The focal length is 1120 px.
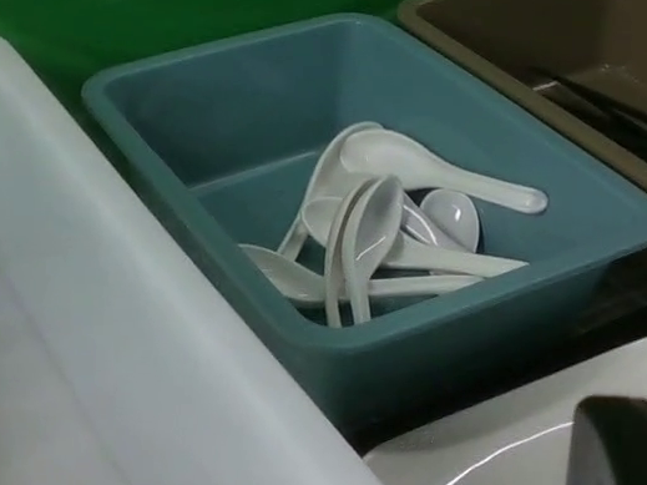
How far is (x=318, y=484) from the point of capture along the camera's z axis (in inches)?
15.25

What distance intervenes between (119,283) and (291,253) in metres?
0.216

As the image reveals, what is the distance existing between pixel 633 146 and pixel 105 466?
450mm

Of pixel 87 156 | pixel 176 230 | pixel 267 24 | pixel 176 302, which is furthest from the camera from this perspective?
pixel 267 24

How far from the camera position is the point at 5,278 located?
67.8 centimetres

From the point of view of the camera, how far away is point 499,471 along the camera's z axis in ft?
1.863

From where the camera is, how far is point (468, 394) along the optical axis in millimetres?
617

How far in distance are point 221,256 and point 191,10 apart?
0.239 m

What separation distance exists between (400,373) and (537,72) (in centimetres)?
40.4

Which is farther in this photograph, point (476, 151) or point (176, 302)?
point (476, 151)

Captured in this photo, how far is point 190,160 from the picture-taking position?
768 millimetres

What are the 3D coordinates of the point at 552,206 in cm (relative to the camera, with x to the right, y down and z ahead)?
(13.4, -2.2, 67.3)

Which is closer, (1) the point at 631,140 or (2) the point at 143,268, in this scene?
(2) the point at 143,268

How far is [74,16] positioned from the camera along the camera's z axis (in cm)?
69.8

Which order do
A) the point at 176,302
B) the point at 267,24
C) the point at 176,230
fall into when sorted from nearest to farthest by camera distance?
the point at 176,302 < the point at 176,230 < the point at 267,24

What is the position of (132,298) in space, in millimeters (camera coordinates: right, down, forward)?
(-84, 25, 492)

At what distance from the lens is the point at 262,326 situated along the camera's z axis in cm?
57.0

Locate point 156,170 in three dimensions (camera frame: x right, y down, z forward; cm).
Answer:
(-9.5, -4.1, 63.3)

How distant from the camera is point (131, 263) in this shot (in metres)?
0.487

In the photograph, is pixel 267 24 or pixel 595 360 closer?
pixel 595 360

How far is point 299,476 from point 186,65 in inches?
15.87

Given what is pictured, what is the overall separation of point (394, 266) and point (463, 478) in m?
0.170

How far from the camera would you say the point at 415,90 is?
761mm
